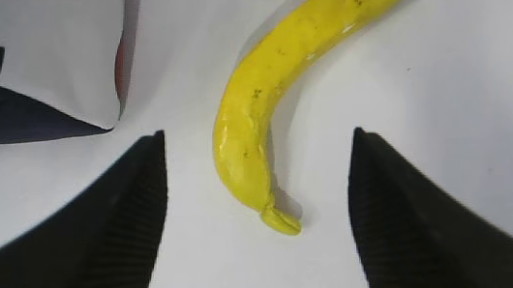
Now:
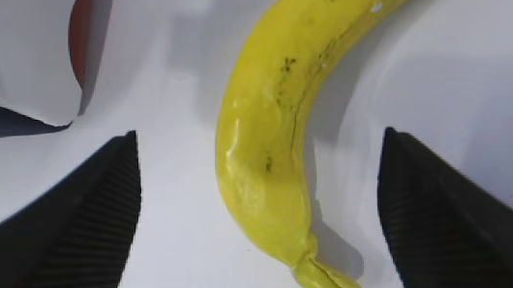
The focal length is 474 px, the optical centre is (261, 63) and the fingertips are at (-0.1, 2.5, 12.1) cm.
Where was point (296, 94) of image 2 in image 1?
[261, 110]
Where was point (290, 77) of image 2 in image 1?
[258, 101]
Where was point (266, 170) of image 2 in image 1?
[244, 156]
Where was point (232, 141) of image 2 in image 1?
[222, 139]
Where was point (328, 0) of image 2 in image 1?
[280, 54]
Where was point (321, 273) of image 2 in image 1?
[277, 216]
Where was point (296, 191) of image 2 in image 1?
[262, 168]
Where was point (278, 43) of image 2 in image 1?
[250, 81]
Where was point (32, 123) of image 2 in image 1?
[89, 127]
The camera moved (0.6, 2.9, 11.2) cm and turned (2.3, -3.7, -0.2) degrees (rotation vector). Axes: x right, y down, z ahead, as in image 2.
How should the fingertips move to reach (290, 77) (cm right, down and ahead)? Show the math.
Match in image 1: (258, 101)
Lens distortion: small
Without the rotation = (258, 101) rotated by (-2.3, 3.7, 0.2) degrees = (289, 120)
Parallax in y = 120 - 77 = 43 px
Pixels from centre = 120 - 63 = 57 px
Depth = (focal length × move down - pixels from centre × move ahead) / parallax = (474 × 2.9 - 57 × 11.2) / 43 = (1374.6 - 638.4) / 43 = 736.2 / 43 = 17.1 cm
Right of the camera = (x - centre x) × depth / focal length = (290 - 261) × 17.1 / 474 = 1.0 cm
Down from the camera = (y - centre y) × depth / focal length = (77 - 63) × 17.1 / 474 = 0.5 cm
From the fingertips = (right, down, depth) - fingertips = (1.0, 0.5, 17.1) - (-0.1, 2.5, 12.1) = (1.1, -2.0, 5.0) cm
Would closing now pinch that exact spot? no
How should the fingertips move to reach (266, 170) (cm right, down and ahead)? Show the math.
Match in image 1: (244, 156)
Lens distortion: small
Without the rotation = (244, 156) rotated by (-2.3, 3.7, 0.2) degrees = (274, 176)
Parallax in x = 274 - 266 = 8 px, too small to triangulate
Estimated depth ≈ 16.3 cm
Right of the camera = (x - centre x) × depth / focal length = (266 - 261) × 16.3 / 474 = 0.2 cm
Down from the camera = (y - centre y) × depth / focal length = (170 - 63) × 16.3 / 474 = 3.7 cm
From the fingertips = (right, down, depth) - fingertips = (0.2, 3.7, 16.3) - (-0.1, 2.5, 12.1) = (0.3, 1.2, 4.2) cm
Would closing now pinch that exact spot? no
